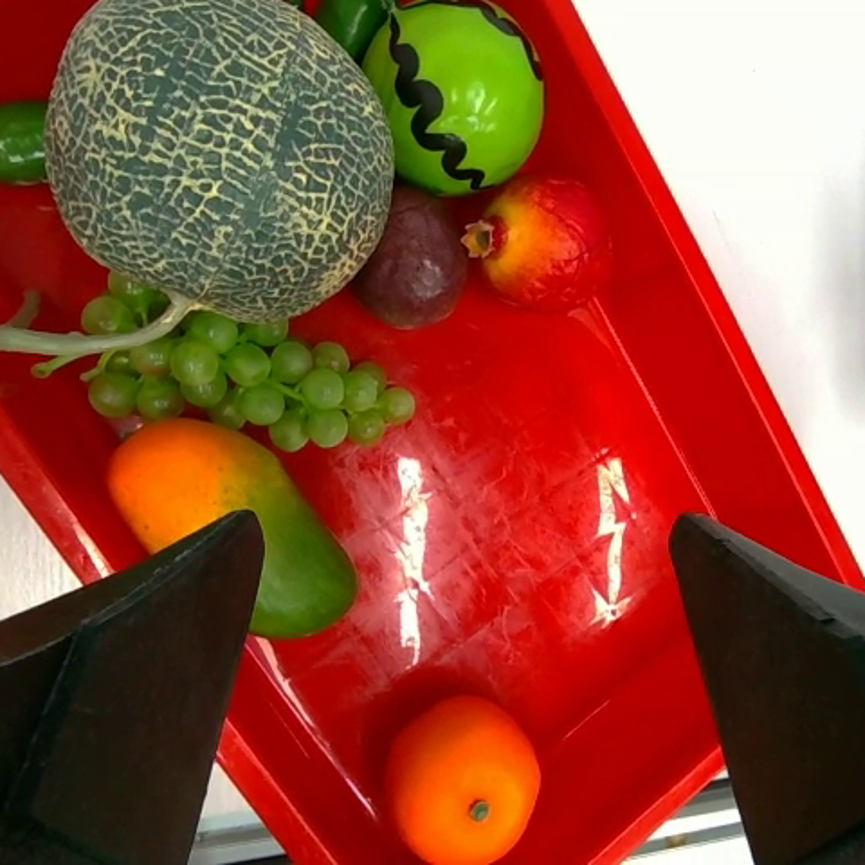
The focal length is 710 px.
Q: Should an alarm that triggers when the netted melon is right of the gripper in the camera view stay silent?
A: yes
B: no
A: A: yes
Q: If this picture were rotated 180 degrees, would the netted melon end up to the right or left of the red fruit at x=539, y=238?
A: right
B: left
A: A: right
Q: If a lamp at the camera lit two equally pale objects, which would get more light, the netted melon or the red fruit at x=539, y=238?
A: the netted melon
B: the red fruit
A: A: the netted melon
